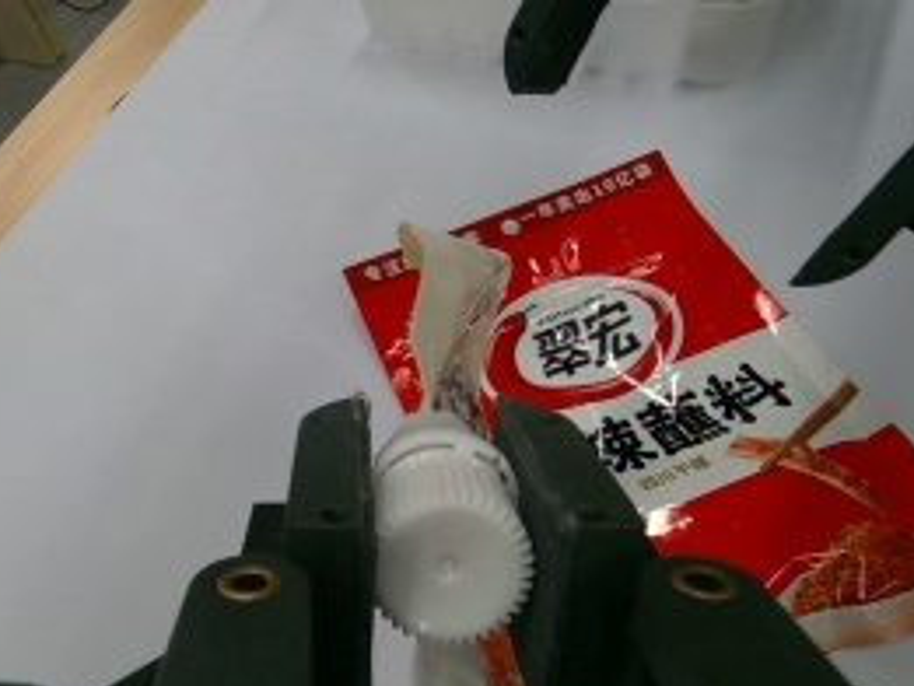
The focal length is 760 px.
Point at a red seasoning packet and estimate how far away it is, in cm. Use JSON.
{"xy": [775, 481], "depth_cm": 26.0}
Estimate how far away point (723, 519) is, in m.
0.26
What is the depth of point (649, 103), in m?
0.38
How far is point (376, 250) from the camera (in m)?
0.37
